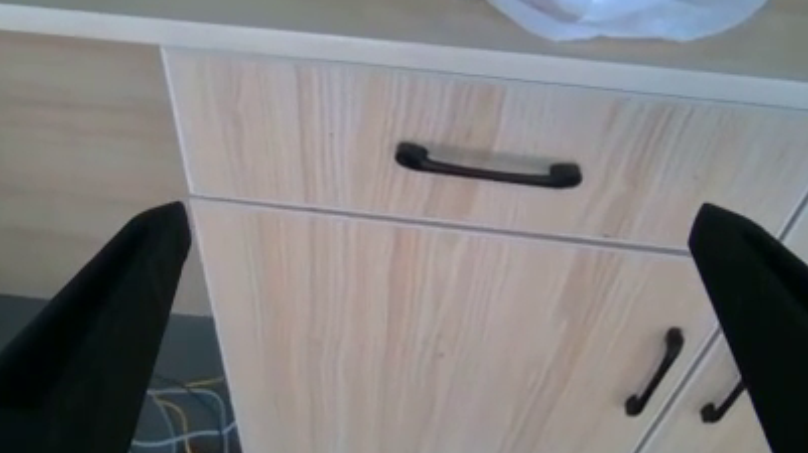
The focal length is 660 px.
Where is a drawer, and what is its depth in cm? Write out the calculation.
Position in the image: (317, 127)
Edges: (175, 120), (801, 187)
Size in the image = sqrt((801 - 175)^2 + (187 - 120)^2) = 630 px
True size: about 42.7 cm
Distance from the camera = focal length * true size / size in the image = 660 * 42.7 / 630 = 44.7 cm
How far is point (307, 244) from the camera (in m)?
0.529
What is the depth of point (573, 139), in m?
0.436
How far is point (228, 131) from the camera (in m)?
0.459
